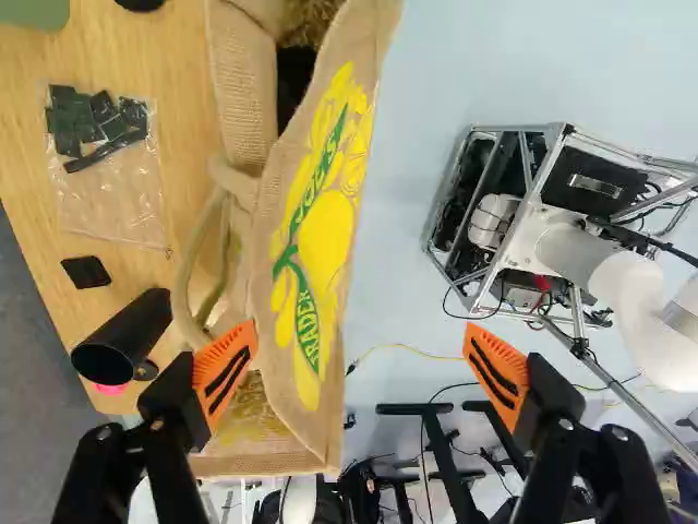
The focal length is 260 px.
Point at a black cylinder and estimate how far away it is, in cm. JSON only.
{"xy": [107, 357], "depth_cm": 40.0}
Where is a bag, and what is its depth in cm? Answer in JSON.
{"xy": [319, 207], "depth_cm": 31.6}
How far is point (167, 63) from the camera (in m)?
0.353
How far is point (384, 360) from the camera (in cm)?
166.9
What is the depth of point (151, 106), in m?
0.371
